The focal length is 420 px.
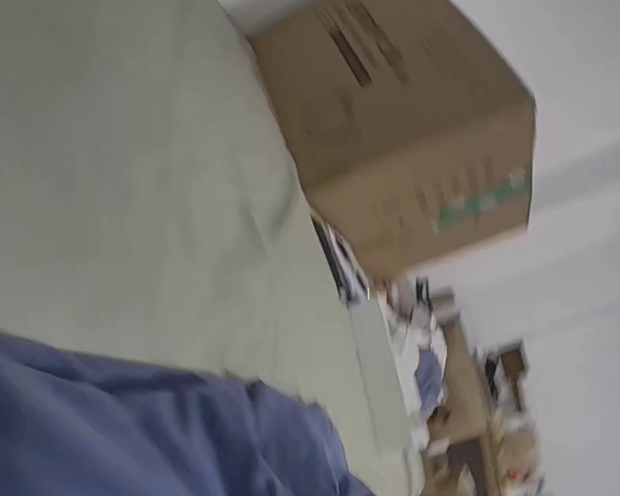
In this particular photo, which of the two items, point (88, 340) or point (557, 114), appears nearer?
point (88, 340)

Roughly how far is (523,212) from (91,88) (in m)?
1.070

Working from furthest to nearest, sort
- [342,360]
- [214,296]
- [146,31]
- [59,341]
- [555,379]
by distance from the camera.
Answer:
[555,379] → [342,360] → [146,31] → [214,296] → [59,341]

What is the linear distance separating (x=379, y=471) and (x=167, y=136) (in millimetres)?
578

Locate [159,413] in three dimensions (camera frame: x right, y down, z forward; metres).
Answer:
(-0.077, 0.085, 0.197)

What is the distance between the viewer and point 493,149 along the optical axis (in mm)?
822

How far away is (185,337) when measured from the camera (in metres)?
0.277

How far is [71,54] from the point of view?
0.959 ft

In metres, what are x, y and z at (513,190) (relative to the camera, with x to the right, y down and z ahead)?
(0.494, -0.156, 0.972)

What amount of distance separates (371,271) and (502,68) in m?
0.640

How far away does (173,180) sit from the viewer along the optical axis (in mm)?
357

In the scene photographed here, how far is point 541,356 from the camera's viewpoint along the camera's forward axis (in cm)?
287.6

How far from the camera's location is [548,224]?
102.68 inches

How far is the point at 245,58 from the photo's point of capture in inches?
36.38

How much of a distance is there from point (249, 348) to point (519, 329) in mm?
3040

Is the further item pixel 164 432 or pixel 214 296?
pixel 214 296

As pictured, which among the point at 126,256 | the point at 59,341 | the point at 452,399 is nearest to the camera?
the point at 59,341

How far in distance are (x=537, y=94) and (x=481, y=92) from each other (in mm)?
1056

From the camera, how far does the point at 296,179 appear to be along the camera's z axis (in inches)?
31.62

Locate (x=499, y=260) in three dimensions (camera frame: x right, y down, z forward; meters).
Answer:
(1.365, 0.035, 2.919)

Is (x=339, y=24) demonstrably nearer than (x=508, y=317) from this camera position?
Yes

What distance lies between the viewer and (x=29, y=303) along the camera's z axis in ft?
0.553

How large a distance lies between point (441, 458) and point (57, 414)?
1.644 metres
